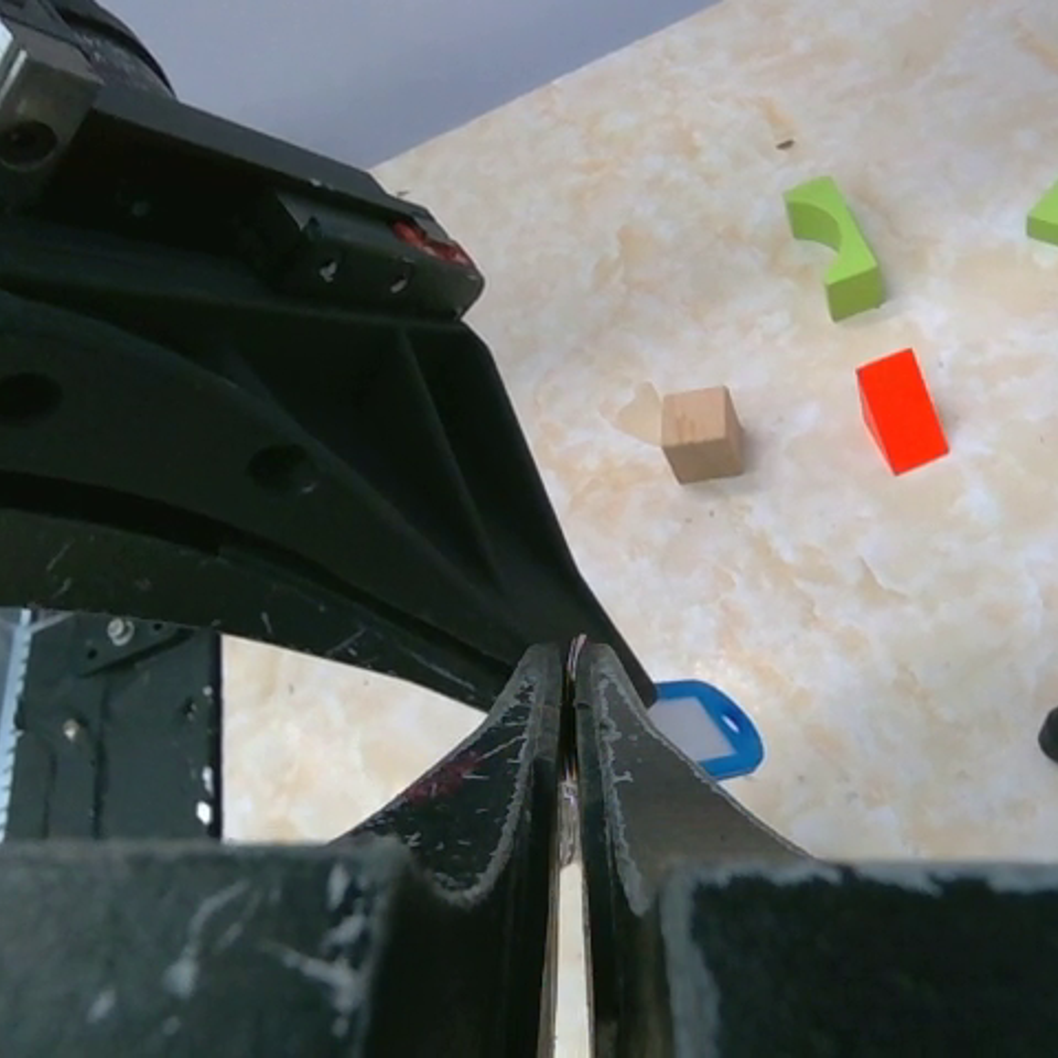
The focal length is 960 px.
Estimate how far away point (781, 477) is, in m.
0.429
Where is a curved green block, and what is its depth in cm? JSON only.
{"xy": [823, 221], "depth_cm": 47.7}
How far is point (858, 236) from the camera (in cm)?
45.5
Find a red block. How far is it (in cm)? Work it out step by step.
Location: (893, 397)
Opposite edges: (878, 359), (919, 464)
Span in the image = √((919 − 878)² + (464 − 359)²) = 113 px
Real span ≈ 4.8 cm
Depth = focal length × real span ÷ span in the image = 960 × 4.8 ÷ 113 = 40.8 cm
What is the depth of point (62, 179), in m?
0.112
